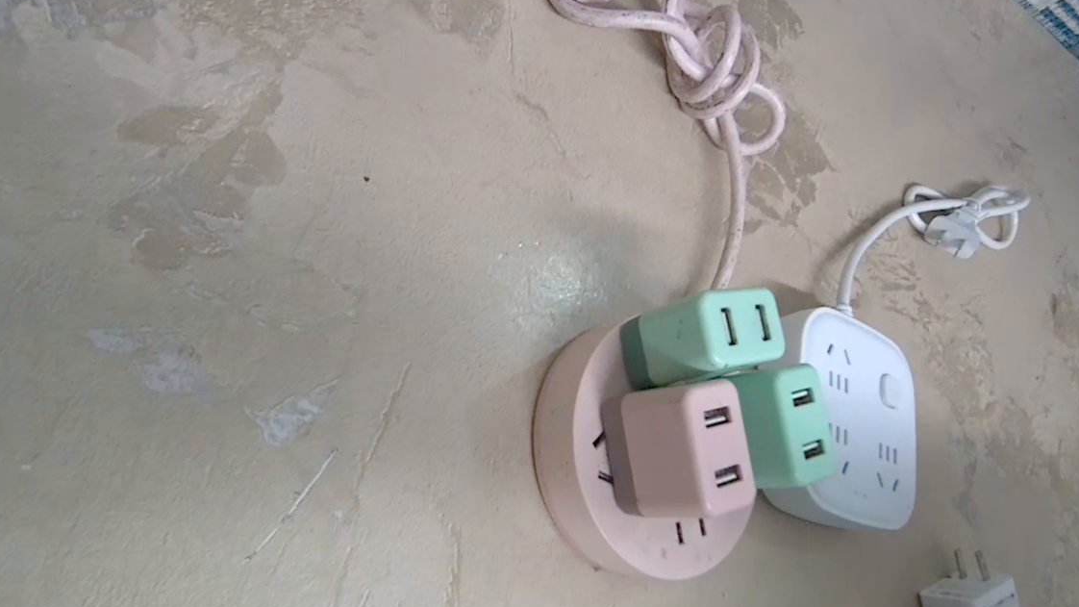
To find the plug @ (719, 331) in a copy of this photo flipped top-to-bottom, should you look on the right or left?
right
With 12 o'clock as straight ahead, which is closer to the direction of the plug @ (719, 331) for a viewer at the camera looking where it looks: 3 o'clock or 9 o'clock?
3 o'clock
